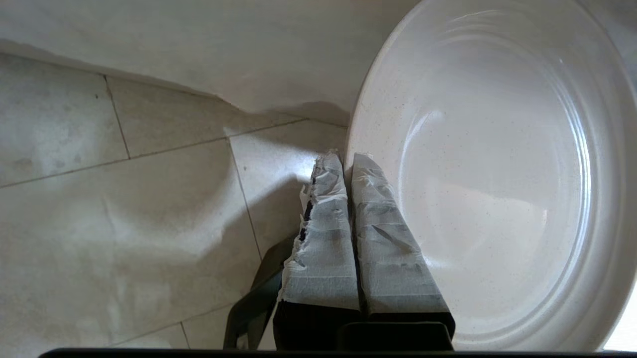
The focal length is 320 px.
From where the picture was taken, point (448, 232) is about 16.7 centimeters away.
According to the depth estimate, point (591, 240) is 18.3 centimeters from the camera.
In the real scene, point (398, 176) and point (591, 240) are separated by 12.6 centimeters, point to point.
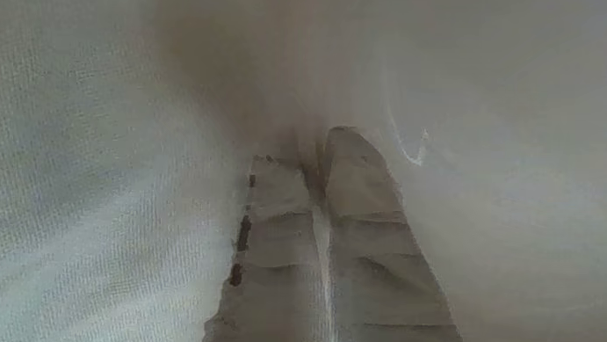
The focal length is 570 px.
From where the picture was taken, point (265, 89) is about 14.1 centimeters away.
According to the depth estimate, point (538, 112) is 17.8 centimeters from the camera.
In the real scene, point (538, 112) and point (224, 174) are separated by 9.8 centimeters, point to point.
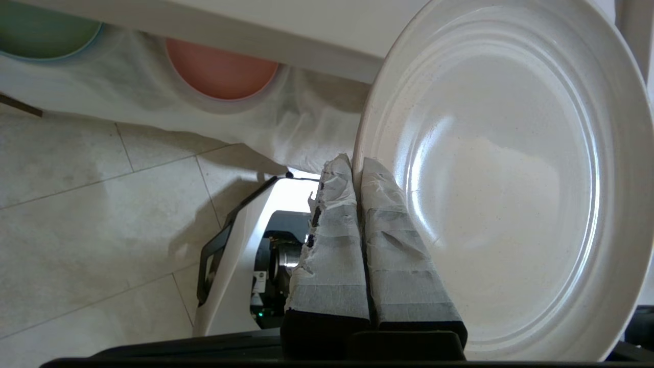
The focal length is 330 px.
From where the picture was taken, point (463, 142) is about 16.5 centimeters away.
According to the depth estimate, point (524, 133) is 17.5 centimeters from the camera.
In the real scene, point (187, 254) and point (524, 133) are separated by 109.2 centimeters, point to point.
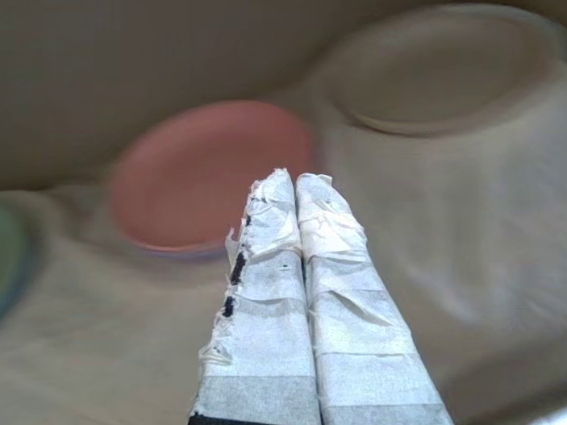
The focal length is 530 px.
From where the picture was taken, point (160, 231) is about 47.1 centimeters away.
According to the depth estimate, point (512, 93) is 50.1 centimeters from the camera.
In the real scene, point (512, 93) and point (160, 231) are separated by 34.9 centimeters, point to point.
